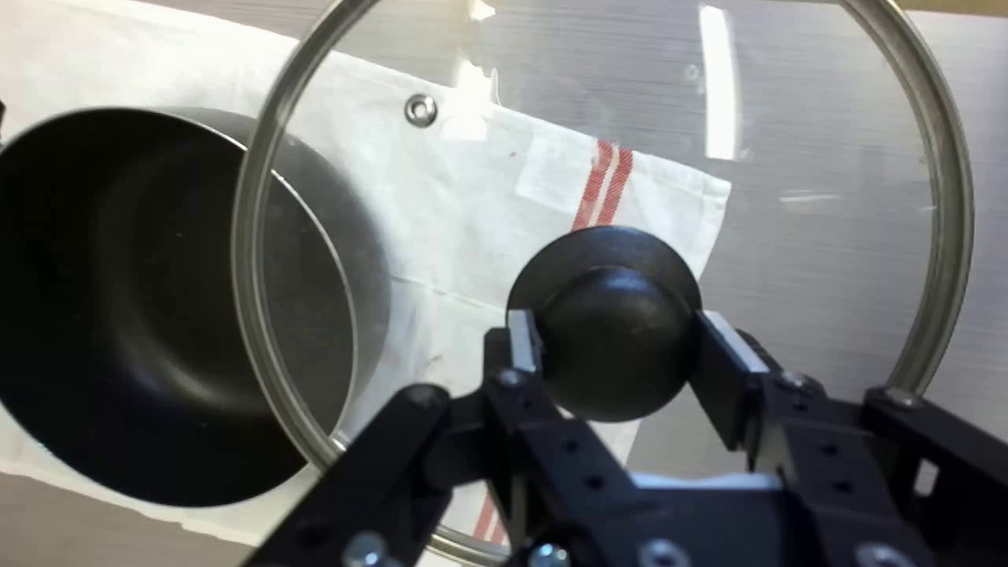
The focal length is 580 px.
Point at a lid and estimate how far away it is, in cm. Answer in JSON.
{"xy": [733, 124], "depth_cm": 36.8}
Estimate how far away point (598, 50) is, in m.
0.36
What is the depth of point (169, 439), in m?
0.41
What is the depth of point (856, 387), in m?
0.41
